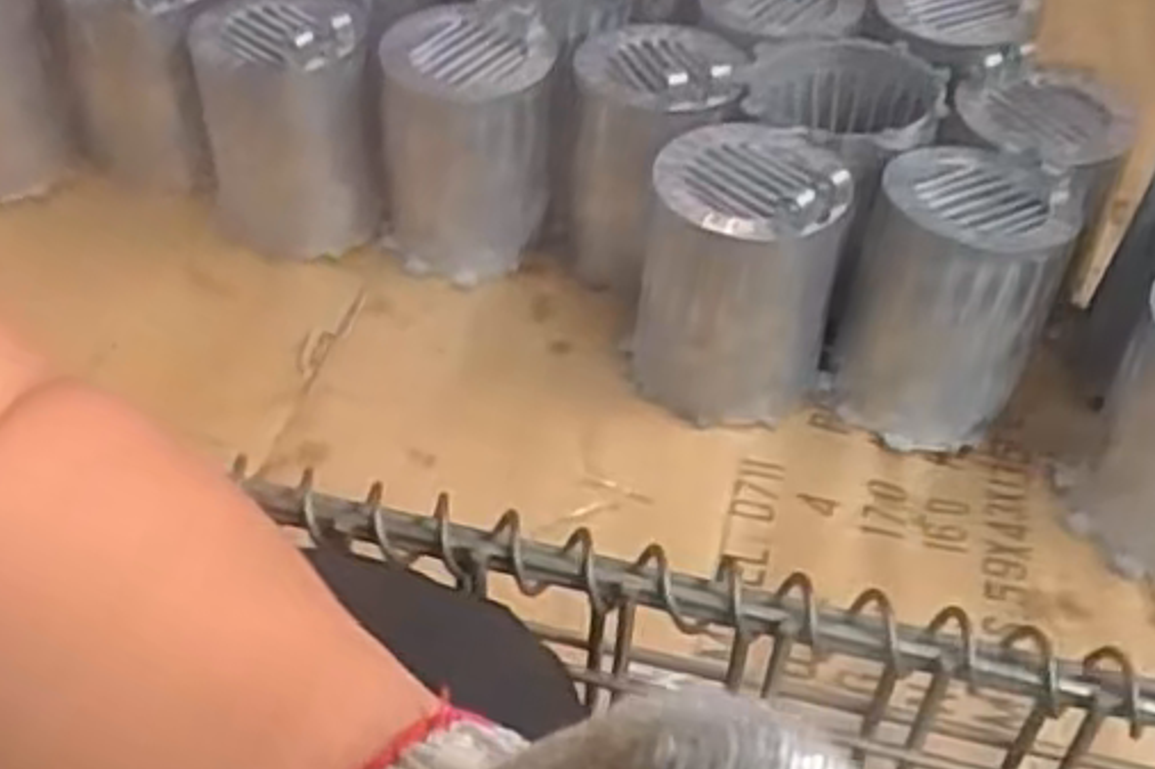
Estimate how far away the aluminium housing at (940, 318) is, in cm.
61.8
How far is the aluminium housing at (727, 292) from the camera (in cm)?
61.4
